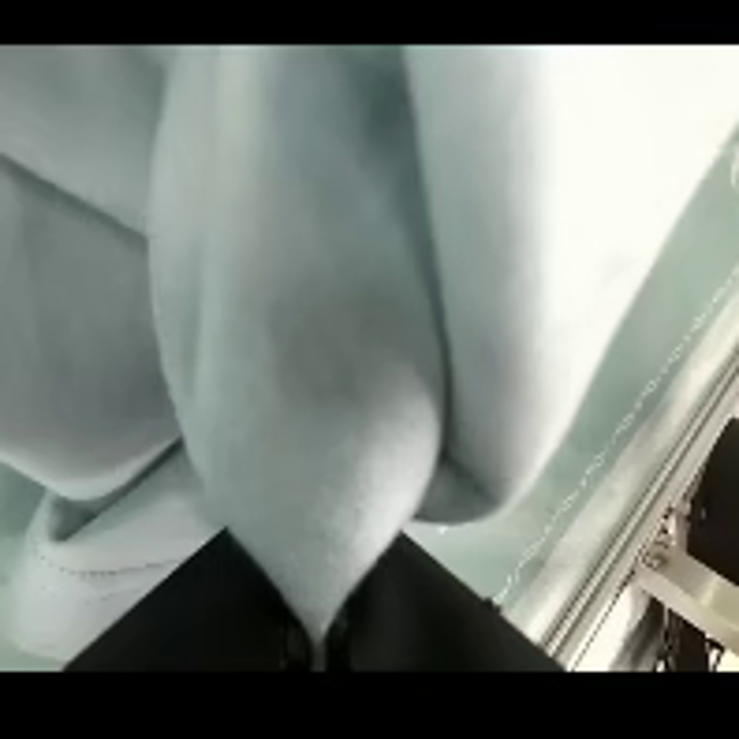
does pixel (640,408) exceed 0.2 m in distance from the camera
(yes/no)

yes

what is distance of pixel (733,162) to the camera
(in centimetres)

52.7 cm

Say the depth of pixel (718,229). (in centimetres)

53.6 cm

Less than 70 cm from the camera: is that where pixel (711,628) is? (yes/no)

yes

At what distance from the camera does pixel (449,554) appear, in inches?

13.8 in

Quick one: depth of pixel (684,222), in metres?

0.485 m

